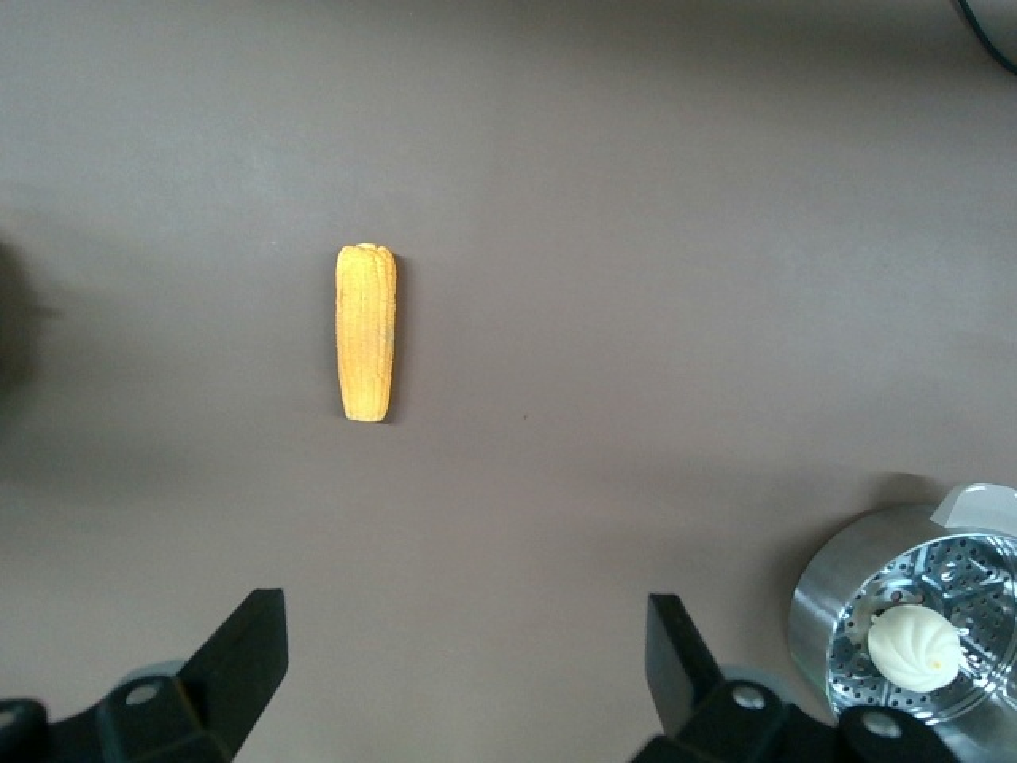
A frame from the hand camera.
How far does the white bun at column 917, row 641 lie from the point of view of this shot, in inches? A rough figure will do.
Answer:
22
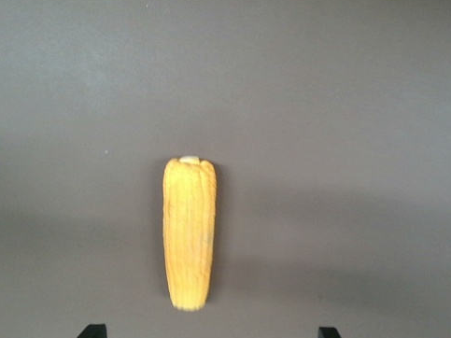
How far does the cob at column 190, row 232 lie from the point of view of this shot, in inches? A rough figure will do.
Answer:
14
